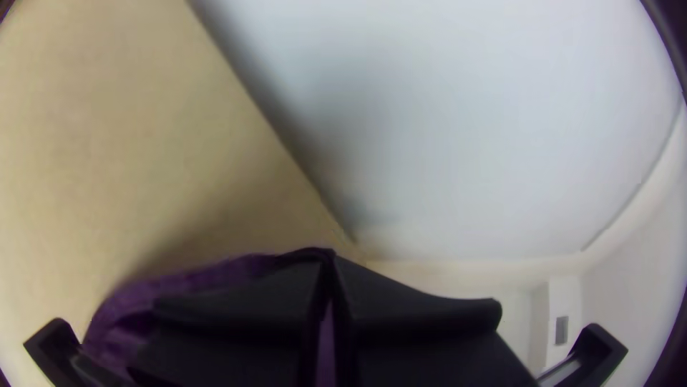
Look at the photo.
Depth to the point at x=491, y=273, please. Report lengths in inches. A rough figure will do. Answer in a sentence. In camera coordinates, the point at x=491, y=273 has a depth of 49 in.
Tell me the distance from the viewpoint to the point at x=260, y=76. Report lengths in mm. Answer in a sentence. The point at x=260, y=76 sits 454 mm from the camera.
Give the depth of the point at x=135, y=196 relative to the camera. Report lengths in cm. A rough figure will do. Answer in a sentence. Measured from the camera, the point at x=135, y=196 is 17 cm away.
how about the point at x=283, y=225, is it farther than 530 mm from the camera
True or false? False.
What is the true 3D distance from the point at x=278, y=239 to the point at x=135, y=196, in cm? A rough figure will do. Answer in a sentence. Taking depth into account, the point at x=278, y=239 and the point at x=135, y=196 are 23 cm apart.
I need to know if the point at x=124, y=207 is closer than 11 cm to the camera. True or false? False.
